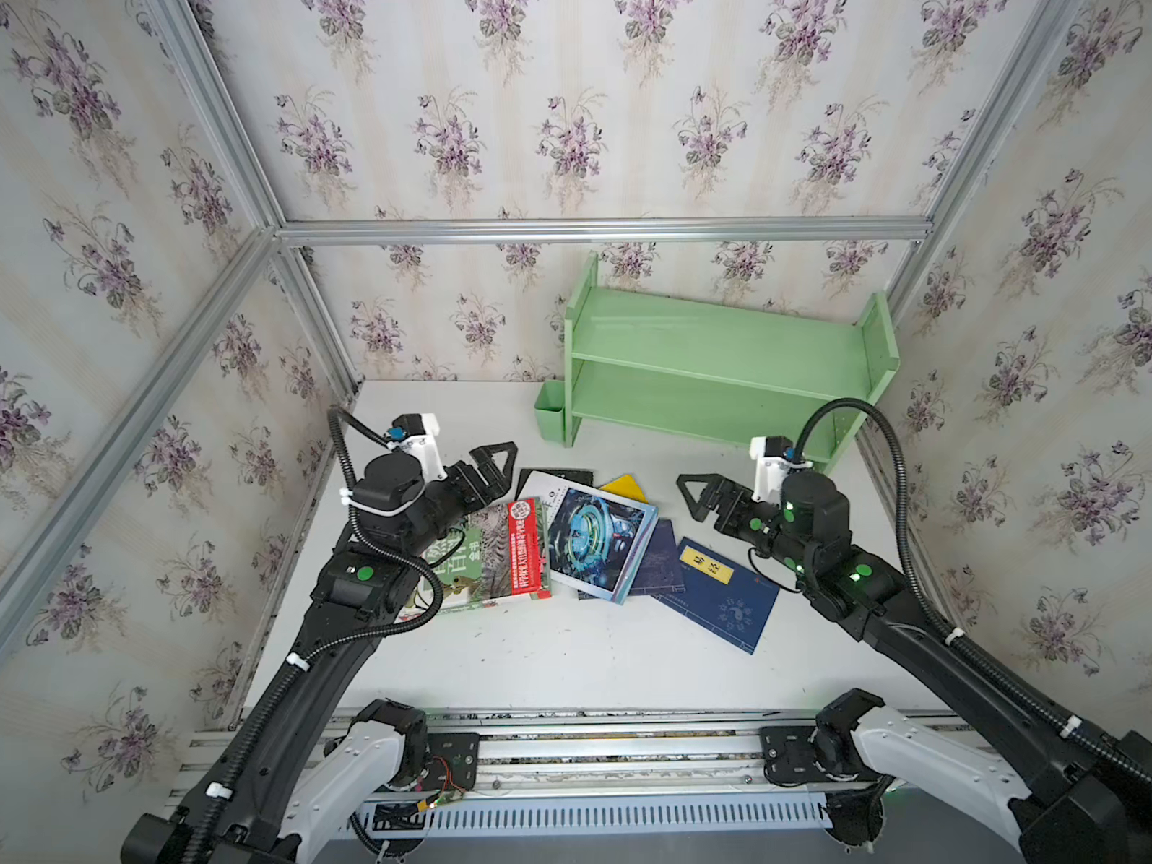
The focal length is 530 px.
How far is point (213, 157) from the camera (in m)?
0.83
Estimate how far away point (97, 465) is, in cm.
59.6
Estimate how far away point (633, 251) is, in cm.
107.4
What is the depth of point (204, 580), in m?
0.80
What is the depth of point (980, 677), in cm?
46.3
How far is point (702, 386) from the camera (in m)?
0.86
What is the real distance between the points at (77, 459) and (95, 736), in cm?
32.7
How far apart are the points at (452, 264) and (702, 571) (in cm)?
77.6
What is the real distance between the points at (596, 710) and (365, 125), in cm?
103.3
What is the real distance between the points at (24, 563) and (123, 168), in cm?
49.0
